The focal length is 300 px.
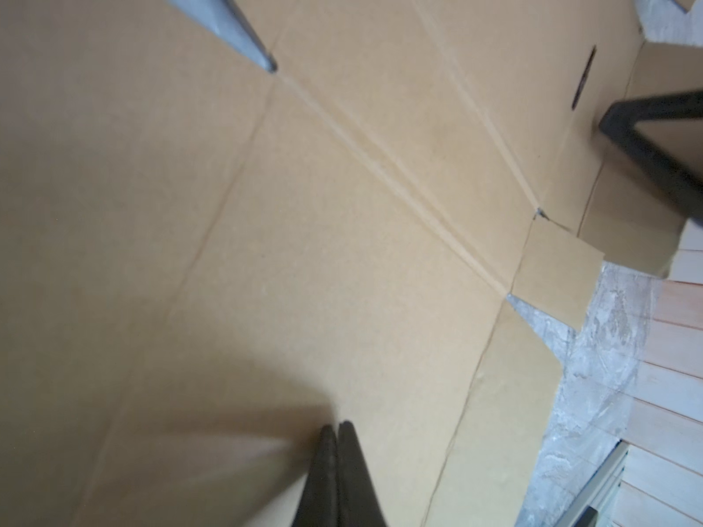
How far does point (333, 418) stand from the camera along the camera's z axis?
0.318 feet

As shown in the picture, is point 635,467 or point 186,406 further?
point 635,467

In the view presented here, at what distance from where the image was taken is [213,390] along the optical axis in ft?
0.231

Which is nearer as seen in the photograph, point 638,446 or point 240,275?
point 240,275

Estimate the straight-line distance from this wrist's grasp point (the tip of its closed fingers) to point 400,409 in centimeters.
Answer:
3.7

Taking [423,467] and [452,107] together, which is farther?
[423,467]

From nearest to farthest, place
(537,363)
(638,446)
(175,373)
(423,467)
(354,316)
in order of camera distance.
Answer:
(175,373) < (354,316) < (423,467) < (537,363) < (638,446)

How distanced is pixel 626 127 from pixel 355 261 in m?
0.188

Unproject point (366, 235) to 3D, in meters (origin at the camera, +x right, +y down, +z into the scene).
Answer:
(0.005, -0.008, 0.095)

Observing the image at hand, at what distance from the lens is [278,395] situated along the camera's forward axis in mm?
83

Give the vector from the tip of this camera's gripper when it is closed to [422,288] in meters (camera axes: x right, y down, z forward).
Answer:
(0.033, -0.044, 0.025)

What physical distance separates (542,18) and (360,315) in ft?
0.498

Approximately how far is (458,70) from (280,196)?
3.31 inches

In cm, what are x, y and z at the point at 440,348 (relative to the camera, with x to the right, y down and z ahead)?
(3.9, 3.5, 13.1)

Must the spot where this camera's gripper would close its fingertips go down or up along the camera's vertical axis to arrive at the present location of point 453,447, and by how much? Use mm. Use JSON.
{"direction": "down", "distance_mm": 34}

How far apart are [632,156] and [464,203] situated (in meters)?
0.128

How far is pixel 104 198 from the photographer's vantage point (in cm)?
5.5

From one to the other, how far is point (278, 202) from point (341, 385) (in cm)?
5.9

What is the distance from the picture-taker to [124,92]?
5.6 centimetres

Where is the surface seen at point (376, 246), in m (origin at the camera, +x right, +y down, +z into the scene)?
(0.008, -0.005, 0.099)

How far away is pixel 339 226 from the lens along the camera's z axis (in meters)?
0.088

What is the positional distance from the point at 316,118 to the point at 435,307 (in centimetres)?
8.2

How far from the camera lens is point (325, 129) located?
8.2 cm

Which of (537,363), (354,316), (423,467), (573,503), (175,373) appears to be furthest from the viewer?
(573,503)

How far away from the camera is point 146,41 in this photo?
0.187ft

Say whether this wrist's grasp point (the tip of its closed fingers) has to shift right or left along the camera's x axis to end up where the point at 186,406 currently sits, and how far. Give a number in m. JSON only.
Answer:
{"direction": "left", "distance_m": 0.033}

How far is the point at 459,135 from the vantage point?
0.385ft
